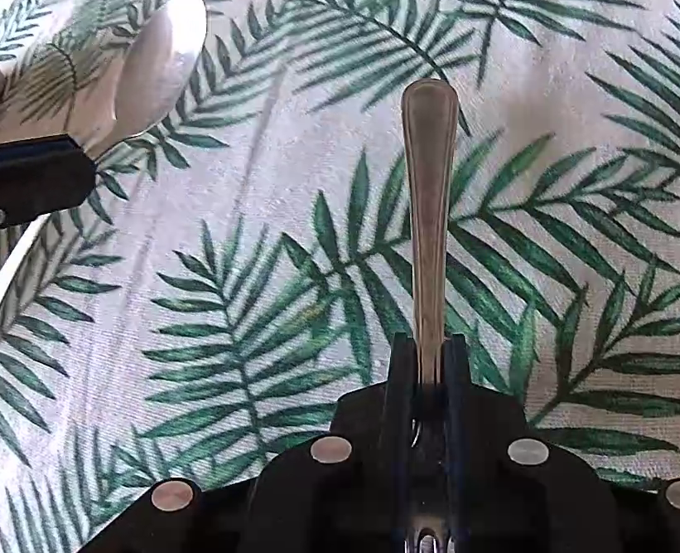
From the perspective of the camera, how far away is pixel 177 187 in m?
0.192

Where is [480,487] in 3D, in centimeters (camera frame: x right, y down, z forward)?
(2.2, 3.5, 7.6)

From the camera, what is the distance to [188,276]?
0.173 m

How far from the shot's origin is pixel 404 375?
0.347 feet

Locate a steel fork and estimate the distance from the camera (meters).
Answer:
(429,197), 0.137 meters

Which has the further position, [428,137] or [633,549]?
[428,137]

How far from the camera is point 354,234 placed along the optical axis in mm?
161

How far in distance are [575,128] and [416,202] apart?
0.065 metres

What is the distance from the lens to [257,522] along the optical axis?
69mm

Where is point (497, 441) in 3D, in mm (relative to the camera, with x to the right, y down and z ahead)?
(27, 30, 85)

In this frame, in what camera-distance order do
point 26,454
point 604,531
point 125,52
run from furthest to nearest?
point 125,52 > point 26,454 > point 604,531

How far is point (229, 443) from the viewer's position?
145 mm

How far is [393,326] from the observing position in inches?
5.72

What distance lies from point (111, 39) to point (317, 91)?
6.51 inches

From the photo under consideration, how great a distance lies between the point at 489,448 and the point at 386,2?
0.194m

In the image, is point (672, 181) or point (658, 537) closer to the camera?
point (658, 537)

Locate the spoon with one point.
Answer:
[158,73]

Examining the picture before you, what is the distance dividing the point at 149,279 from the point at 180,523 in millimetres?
123

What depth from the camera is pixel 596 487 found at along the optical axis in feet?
0.224
